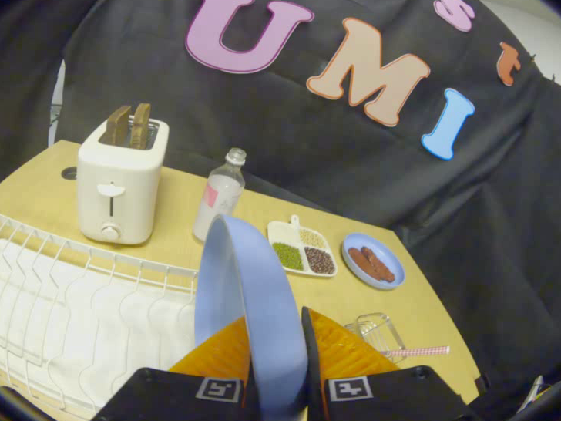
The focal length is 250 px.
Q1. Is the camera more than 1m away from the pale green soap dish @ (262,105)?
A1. No pale green soap dish in this image.

Q2. Answer this for the image: the small blue dish @ (374,261) closer to the camera than the surface at (132,230)?
A2. Nope.

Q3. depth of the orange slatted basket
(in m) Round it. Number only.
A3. Not visible.

Q4. Where in the image do you see a white divided tray, and how far from the camera (in m)?
A4. (303,249), 0.55m

